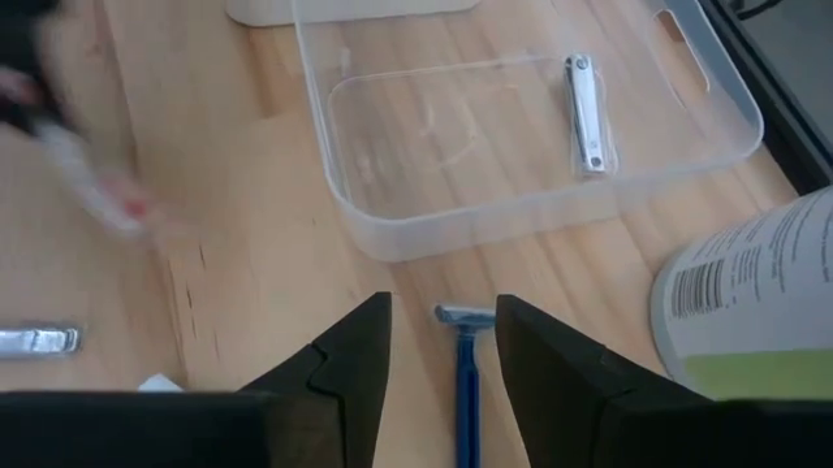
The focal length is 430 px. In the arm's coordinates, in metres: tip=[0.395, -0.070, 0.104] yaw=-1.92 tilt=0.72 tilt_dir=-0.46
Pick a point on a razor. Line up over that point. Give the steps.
Razor: at (465, 371)
Going straight down, the gripper lands at: (412, 350)
Offset right in the picture ~ 0.027 m
Offset up in the picture ~ -0.009 m
Picture right, in the arm's axes = (cos(yaw), sin(yaw)) = (cos(-1.92), sin(-1.92)) = (-0.342, -0.940)
Picture up, in the arm's axes = (-sin(yaw), cos(yaw)) = (0.940, -0.342)
Move = offset right * picture right + offset up * picture up = 0.027 * (-0.342, -0.940) + (-0.009) * (0.940, -0.342) = (-0.018, -0.022) m
New position = tip + move = (0.395, -0.070) + (-0.018, -0.022) = (0.377, -0.092) m
Length of the move = sqrt((-0.018)**2 + (-0.022)**2) = 0.028 m
Lined up before moving (within 0.02 m)? 0.028 >= 0.02, so no
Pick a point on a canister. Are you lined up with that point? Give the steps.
Canister: at (755, 299)
Going straight down, the gripper lands at: (412, 350)
Offset right in the picture ~ 0.129 m
Offset up in the picture ~ 0.014 m
Picture right, in the arm's axes = (cos(yaw), sin(yaw)) = (cos(-1.92), sin(-1.92)) = (-0.342, -0.940)
Picture up, in the arm's axes = (-sin(yaw), cos(yaw)) = (0.940, -0.342)
Move = offset right * picture right + offset up * picture up = 0.129 * (-0.342, -0.940) + 0.014 * (0.940, -0.342) = (-0.031, -0.126) m
New position = tip + move = (0.395, -0.070) + (-0.031, -0.126) = (0.364, -0.196) m
Length of the move = sqrt((-0.031)**2 + (-0.126)**2) = 0.130 m
Lined up (within 0.02 m)? 0.130 >= 0.02, so no
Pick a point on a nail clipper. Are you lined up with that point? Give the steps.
Nail clipper: at (582, 112)
Going straight down, the gripper lands at: (412, 350)
Offset right in the picture ~ 0.107 m
Offset up in the picture ~ 0.145 m
Picture right, in the arm's axes = (cos(yaw), sin(yaw)) = (cos(-1.92), sin(-1.92)) = (-0.342, -0.940)
Picture up, in the arm's axes = (-sin(yaw), cos(yaw)) = (0.940, -0.342)
Move = offset right * picture right + offset up * picture up = 0.107 * (-0.342, -0.940) + 0.145 * (0.940, -0.342) = (0.100, -0.150) m
New position = tip + move = (0.395, -0.070) + (0.100, -0.150) = (0.495, -0.220) m
Length of the move = sqrt(0.100**2 + (-0.150)**2) = 0.180 m
Lined up (within 0.02 m)? 0.180 >= 0.02, so no
